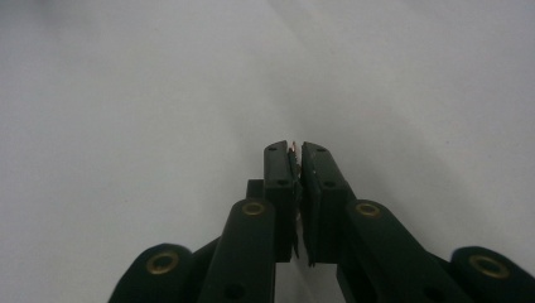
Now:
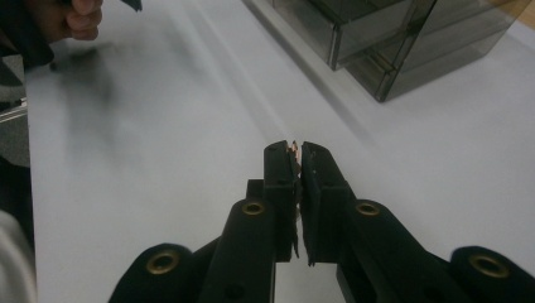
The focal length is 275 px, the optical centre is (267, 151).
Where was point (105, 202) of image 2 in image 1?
[35, 72]
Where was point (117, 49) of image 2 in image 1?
out of view
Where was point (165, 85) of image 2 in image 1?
out of view
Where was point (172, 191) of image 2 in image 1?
[132, 55]
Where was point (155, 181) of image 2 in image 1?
[109, 44]
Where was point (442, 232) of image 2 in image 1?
[515, 93]
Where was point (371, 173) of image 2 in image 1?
[410, 28]
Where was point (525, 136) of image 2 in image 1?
out of view
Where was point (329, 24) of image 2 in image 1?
out of view
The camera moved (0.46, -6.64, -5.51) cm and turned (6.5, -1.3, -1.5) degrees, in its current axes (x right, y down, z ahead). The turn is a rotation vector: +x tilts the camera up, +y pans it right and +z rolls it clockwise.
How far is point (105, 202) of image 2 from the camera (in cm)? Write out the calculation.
Match in image 1: (35, 72)
Lens distortion: small
Without the rotation = (35, 72) rotated by (-6.5, 1.3, 1.5) degrees = (53, 100)
Shift in y = 100 − 202 = -102 px
Pixels from centre = 100 − 151 = -51 px
Depth = (focal length × move down − pixels from centre × move ahead) / shift = (275 × (-6.64) − (-51) × (-5.51)) / (-102) = (-1826 − 281.01) / (-102) = -2107.01 / (-102) = 20.7 cm
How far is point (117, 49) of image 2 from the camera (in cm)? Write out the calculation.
Match in image 1: out of view, so can't triangulate
Depth ≈ 29.2 cm
